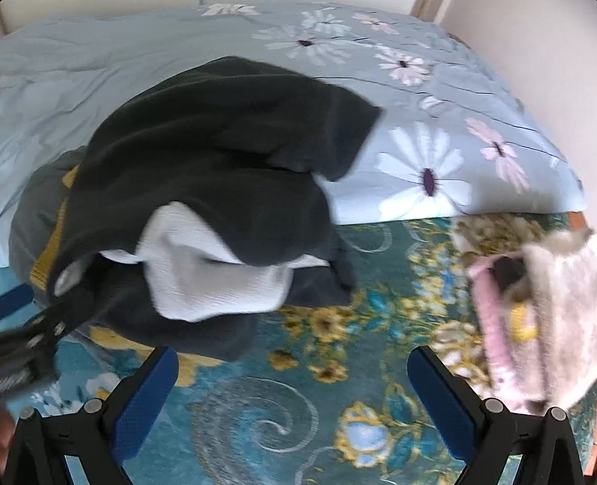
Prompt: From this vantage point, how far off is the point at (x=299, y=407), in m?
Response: about 0.27 m

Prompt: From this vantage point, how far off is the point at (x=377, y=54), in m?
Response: about 0.48 m

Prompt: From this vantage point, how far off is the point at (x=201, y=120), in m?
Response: about 0.22 m

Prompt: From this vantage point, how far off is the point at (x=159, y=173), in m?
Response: about 0.20 m

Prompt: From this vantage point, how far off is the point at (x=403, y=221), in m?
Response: about 0.37 m

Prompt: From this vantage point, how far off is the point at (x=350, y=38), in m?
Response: about 0.51 m

